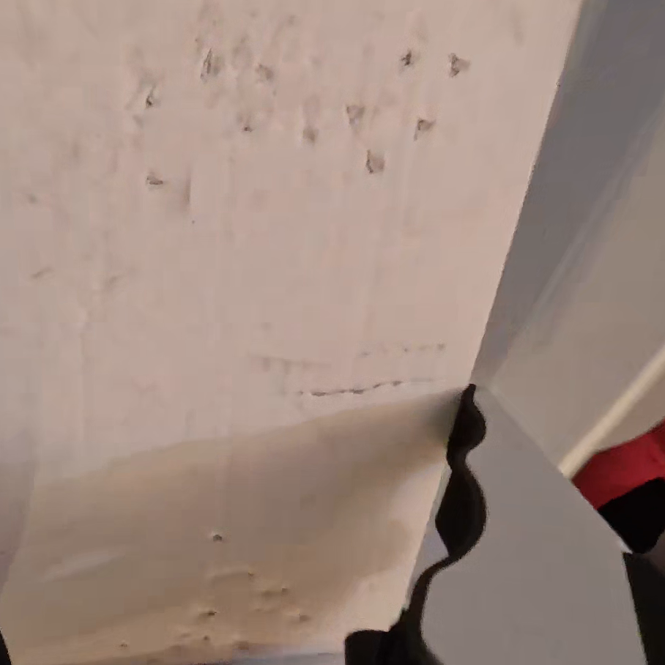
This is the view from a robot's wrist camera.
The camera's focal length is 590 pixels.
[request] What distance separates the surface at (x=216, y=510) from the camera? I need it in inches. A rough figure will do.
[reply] about 5 in
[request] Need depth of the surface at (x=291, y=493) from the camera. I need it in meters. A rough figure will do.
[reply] about 0.12 m
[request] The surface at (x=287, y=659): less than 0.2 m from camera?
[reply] yep
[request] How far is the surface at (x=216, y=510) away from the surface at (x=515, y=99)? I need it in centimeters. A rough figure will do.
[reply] about 9 cm
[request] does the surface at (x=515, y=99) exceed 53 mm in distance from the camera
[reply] yep
